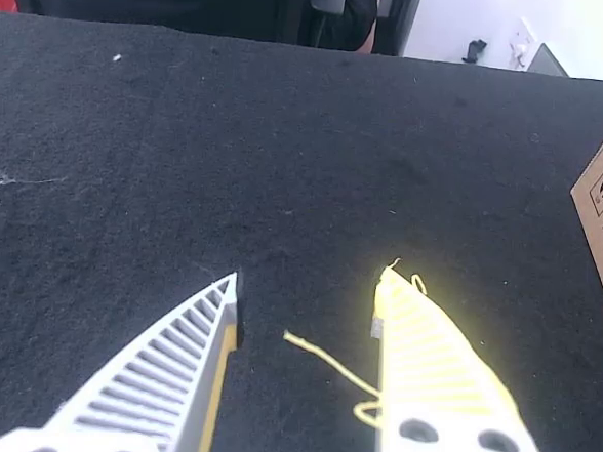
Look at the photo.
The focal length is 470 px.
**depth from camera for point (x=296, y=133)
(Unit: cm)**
34.6 centimeters.

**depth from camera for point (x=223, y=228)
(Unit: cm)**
27.6 centimeters.

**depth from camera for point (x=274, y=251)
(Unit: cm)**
26.9 centimeters.

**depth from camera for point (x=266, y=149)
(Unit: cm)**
33.1 centimeters.

